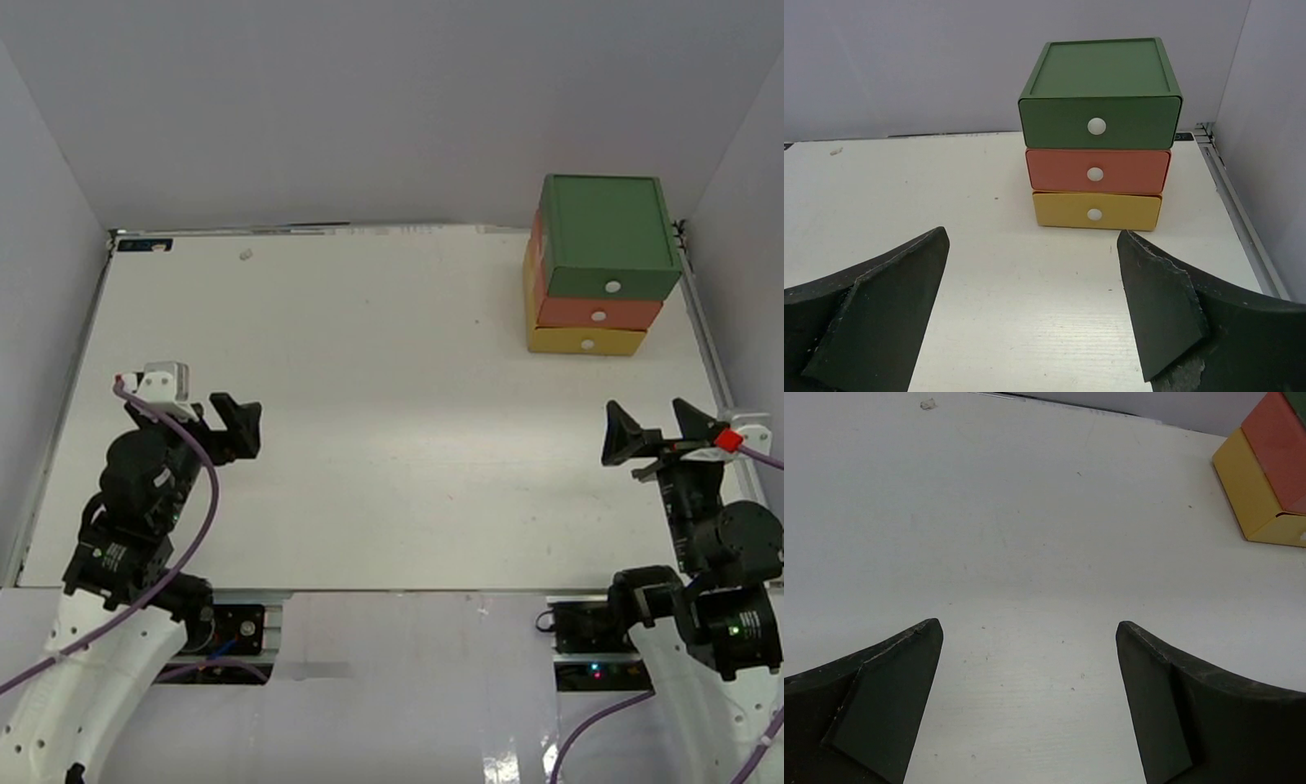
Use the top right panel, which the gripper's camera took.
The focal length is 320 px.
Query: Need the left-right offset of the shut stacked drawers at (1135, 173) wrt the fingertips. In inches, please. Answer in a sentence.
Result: Laterally, the shut stacked drawers at (1135, 173) lies away from the gripper tips by 4.8 in right.
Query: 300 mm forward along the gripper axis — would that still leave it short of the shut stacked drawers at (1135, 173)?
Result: No
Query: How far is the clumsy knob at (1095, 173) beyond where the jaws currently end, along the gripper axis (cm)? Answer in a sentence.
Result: The gripper's remaining advance to be level with the clumsy knob at (1095, 173) is 21.3 cm.
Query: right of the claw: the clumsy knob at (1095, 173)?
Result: Yes
